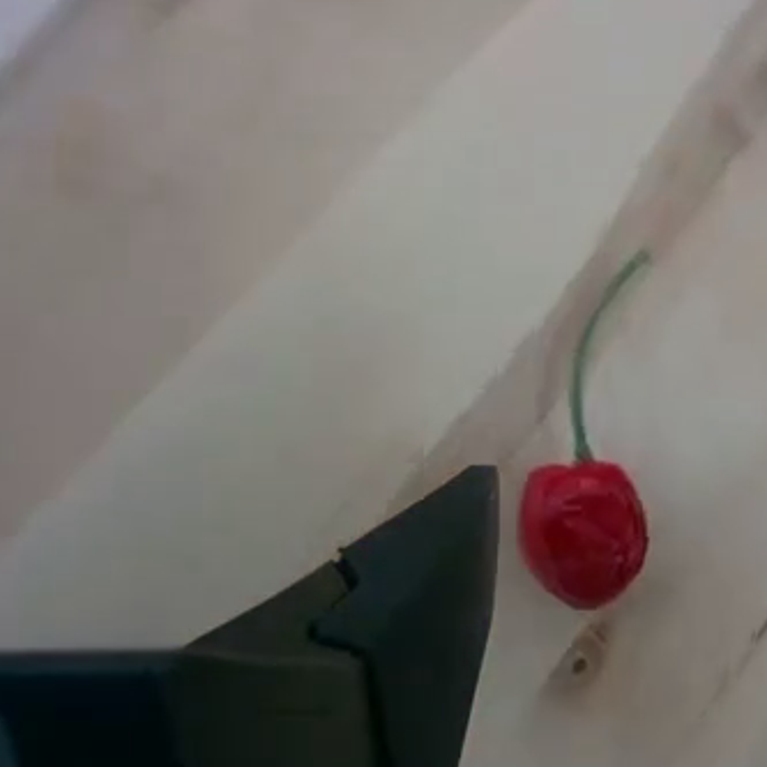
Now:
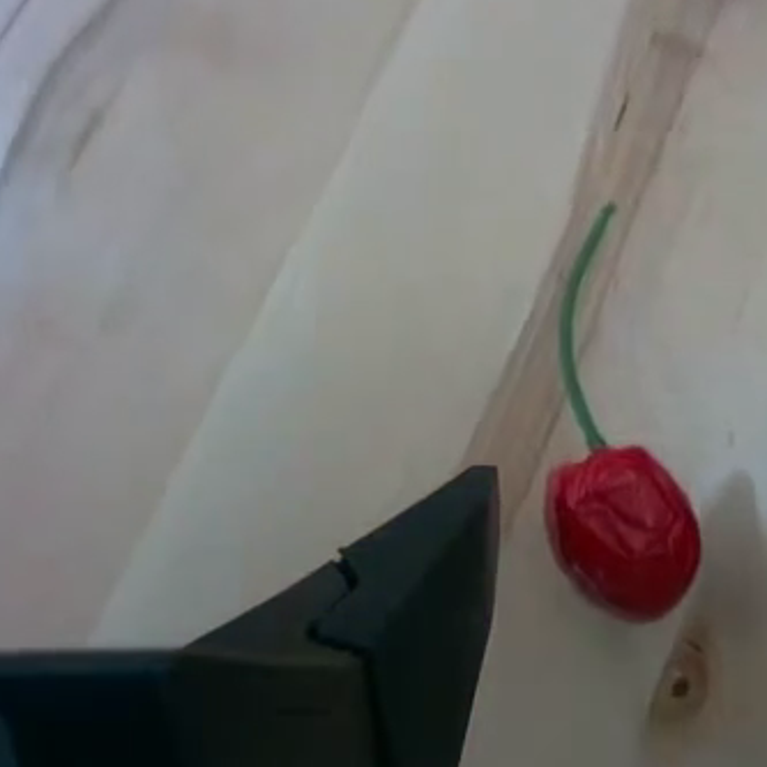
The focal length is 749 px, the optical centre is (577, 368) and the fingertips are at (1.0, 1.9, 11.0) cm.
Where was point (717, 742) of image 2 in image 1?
[610, 714]
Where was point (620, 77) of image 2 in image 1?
[677, 139]
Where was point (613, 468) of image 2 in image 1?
[595, 482]
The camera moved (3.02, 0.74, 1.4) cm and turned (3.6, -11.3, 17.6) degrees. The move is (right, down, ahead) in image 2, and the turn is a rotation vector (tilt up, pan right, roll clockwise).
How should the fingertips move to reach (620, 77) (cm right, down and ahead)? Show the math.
In image 1: (677, 139)
Lens distortion: small
With the camera's turn undone = (677, 139) rotated by (-3.6, 11.3, -17.6) degrees = (758, 139)
Parallax in x = 758 - 620 = 138 px
Pixels from centre = 758 - 577 = 181 px
Depth = (focal length · move right - pixels from centre · move ahead) / parallax = (749 · 3.02 - 181 · 1.4) / 138 = (2261.98 - 253.4) / 138 = 2008.58 / 138 = 14.6 cm
Right of the camera = (x - centre x) · depth / focal length = (620 - 577) · 14.6 / 749 = 0.8 cm
Down from the camera = (y - centre y) · depth / focal length = (77 - 368) · 14.6 / 749 = -5.7 cm
From the fingertips = (right, down, depth) - fingertips = (0.8, -5.7, 14.6) - (1.0, 1.9, 11.0) = (-0.2, -7.6, 3.6) cm
Between the fingers? no
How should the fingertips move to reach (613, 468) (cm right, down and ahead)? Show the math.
In image 1: (595, 482)
Lens distortion: small
With the camera's turn undone = (595, 482) rotated by (-3.6, 11.3, -17.6) degrees = (787, 500)
Parallax in x = 787 - 613 = 174 px
Pixels from centre = 787 - 577 = 210 px
Depth = (focal length · move right - pixels from centre · move ahead) / parallax = (749 · 3.02 - 210 · 1.4) / 174 = (2261.98 - 294) / 174 = 1967.98 / 174 = 11.3 cm
Right of the camera = (x - centre x) · depth / focal length = (613 - 577) · 11.3 / 749 = 0.5 cm
Down from the camera = (y - centre y) · depth / focal length = (468 - 368) · 11.3 / 749 = 1.5 cm
From the fingertips = (right, down, depth) - fingertips = (0.5, 1.5, 11.3) - (1.0, 1.9, 11.0) = (-0.5, -0.4, 0.3) cm
Between the fingers? yes
